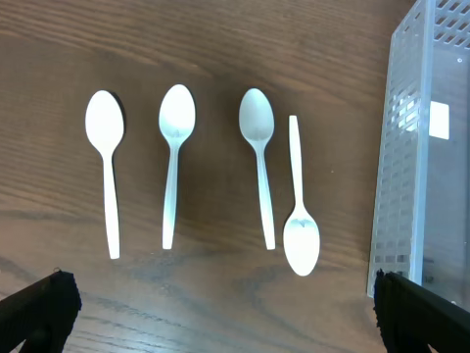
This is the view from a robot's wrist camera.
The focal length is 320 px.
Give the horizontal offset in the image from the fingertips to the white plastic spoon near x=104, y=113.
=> left: 121 mm
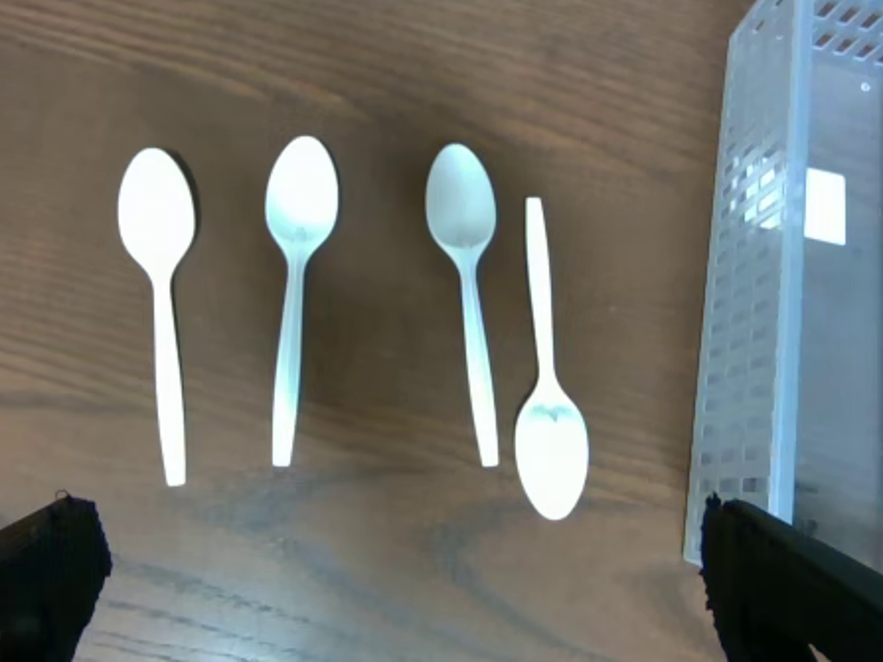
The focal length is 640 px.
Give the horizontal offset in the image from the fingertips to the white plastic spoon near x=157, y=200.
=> left: 122 mm
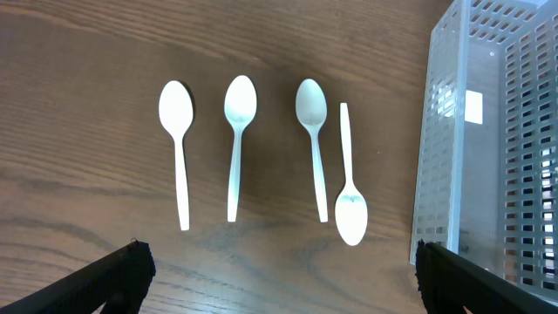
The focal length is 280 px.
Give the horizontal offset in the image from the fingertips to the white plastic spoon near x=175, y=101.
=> left: 121 mm
